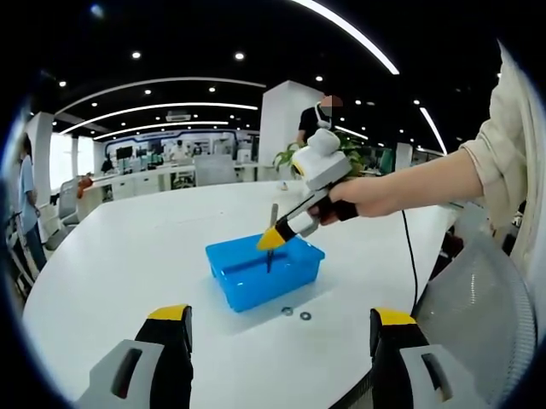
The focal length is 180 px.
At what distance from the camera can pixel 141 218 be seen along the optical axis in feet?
1.636

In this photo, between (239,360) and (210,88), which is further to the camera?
(210,88)

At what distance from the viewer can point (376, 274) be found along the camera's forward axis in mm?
316

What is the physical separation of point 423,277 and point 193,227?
60.8 cm

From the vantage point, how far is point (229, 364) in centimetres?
14.5

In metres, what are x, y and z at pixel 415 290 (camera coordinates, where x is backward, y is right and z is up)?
(-0.262, 0.256, -0.133)

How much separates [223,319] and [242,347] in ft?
0.171

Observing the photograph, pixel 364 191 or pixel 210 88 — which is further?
pixel 210 88

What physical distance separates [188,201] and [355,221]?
2.250 ft

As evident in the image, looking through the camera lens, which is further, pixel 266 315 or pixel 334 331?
pixel 266 315

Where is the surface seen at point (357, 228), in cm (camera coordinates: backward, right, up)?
(-54.5, 23.8, -2.3)

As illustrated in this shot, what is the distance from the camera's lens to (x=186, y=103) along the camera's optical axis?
326.5cm

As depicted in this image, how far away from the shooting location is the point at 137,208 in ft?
1.966

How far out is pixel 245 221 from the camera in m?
0.536

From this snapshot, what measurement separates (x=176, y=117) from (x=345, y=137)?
512.8cm

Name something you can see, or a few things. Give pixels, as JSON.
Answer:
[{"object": "container", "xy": [265, 273]}]

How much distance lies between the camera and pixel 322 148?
22.1cm

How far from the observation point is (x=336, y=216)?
10.57 inches
